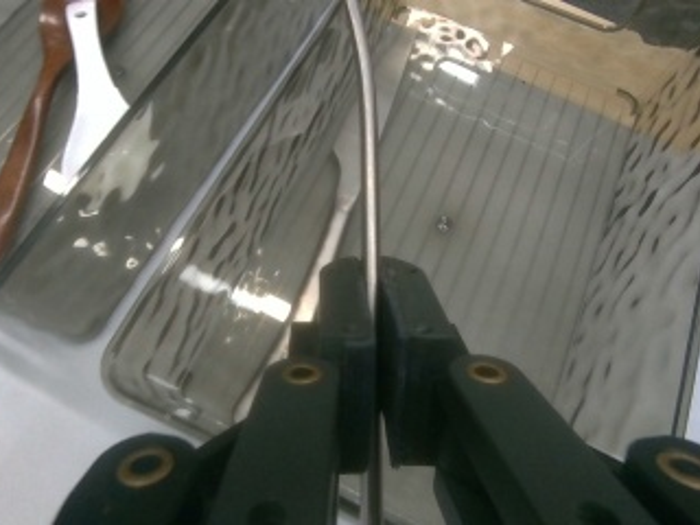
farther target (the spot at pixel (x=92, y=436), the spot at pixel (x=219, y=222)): the spot at pixel (x=92, y=436)
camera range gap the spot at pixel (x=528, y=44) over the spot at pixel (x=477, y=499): 21.5 cm
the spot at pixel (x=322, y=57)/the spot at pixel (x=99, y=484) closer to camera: the spot at pixel (x=99, y=484)
